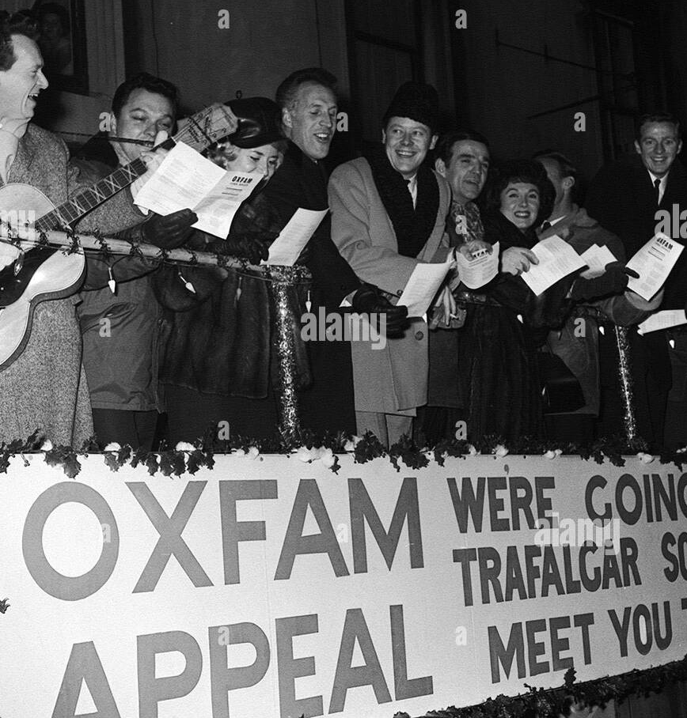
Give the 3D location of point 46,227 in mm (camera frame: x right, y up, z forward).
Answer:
(-992, 440, 4084)

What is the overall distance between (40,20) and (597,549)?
526 centimetres

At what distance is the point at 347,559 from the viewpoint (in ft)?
13.7

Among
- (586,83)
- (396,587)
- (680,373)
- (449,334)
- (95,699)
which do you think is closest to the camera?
(95,699)

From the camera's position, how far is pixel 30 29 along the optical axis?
14.2 feet

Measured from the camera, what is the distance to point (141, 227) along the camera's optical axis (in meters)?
4.40

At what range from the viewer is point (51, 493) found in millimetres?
3479

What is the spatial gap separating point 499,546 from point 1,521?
2094 mm

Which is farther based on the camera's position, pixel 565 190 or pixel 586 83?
pixel 586 83

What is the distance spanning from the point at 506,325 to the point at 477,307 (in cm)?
18

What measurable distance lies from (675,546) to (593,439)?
1185mm

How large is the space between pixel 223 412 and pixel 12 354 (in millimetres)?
1044

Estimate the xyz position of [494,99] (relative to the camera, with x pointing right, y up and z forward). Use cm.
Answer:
(145, 250, 1179)

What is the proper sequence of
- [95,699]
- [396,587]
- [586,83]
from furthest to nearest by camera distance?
[586,83] > [396,587] > [95,699]

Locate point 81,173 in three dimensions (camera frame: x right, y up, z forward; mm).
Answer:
(-1023, 726, 4785)

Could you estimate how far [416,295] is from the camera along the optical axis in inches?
192

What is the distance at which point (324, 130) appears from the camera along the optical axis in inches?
217

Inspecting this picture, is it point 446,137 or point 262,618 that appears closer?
point 262,618

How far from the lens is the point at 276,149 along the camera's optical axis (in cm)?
508

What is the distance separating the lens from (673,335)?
715 cm

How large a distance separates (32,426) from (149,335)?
31.9 inches

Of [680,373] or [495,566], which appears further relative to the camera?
[680,373]

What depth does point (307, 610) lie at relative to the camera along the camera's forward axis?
4019 millimetres
